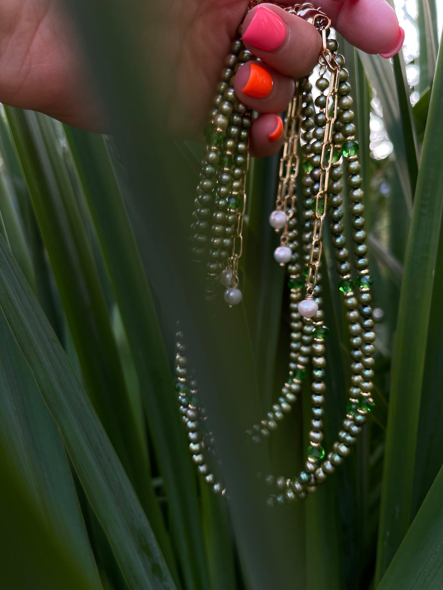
Find the depth of the lobster clasp at (311, 15). No need to be exact.

About 16 centimetres

Work out how far the point at (396, 465) is from the camera's viewpoint. No need to be exact.

About 15 centimetres

I need to know if the gold paperclip chain at (325, 163) is closer than 7 centimetres to the camera. (Y/N)

N

